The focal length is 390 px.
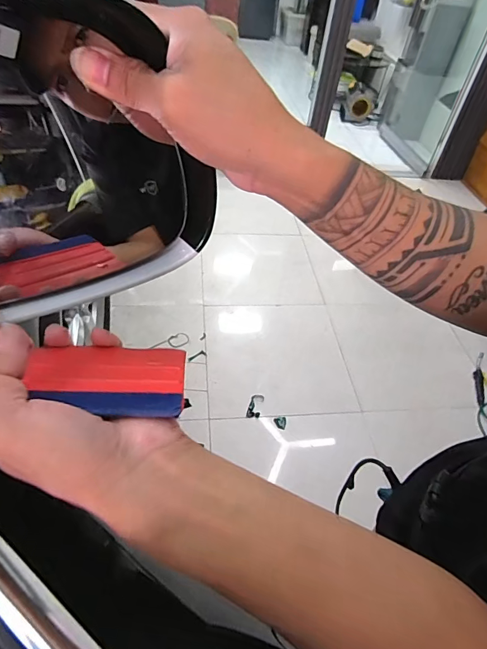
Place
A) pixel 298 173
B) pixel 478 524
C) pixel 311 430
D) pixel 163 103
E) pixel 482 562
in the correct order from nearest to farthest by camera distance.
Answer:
pixel 163 103 < pixel 298 173 < pixel 482 562 < pixel 478 524 < pixel 311 430

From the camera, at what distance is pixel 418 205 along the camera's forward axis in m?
0.232

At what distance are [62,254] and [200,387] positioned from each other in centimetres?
127.0

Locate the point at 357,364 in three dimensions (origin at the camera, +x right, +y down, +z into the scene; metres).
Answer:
(0.479, 0.168, 1.655)

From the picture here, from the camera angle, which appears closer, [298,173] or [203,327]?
[298,173]

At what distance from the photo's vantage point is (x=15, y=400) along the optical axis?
0.557 feet

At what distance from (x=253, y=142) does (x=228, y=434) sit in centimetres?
133.3

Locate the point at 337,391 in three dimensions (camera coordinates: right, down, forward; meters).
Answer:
(0.379, 0.269, 1.582)

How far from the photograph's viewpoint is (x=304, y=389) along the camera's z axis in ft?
5.211

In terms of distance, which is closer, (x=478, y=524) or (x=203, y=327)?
(x=478, y=524)

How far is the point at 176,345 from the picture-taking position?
5.483 feet

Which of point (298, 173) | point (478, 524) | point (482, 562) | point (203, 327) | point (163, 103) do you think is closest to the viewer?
point (163, 103)

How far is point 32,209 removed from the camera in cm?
65.3

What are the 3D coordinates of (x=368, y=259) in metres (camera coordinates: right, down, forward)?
(0.080, -0.041, 0.251)

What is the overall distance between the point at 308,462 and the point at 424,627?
4.171ft

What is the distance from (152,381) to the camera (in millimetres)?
214

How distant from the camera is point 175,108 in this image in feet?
0.599

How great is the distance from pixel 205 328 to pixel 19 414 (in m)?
1.595

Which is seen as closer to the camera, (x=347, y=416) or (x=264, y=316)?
(x=347, y=416)

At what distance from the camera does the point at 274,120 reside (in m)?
0.194

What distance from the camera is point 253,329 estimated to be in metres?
1.765

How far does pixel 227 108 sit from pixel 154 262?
12.0 centimetres
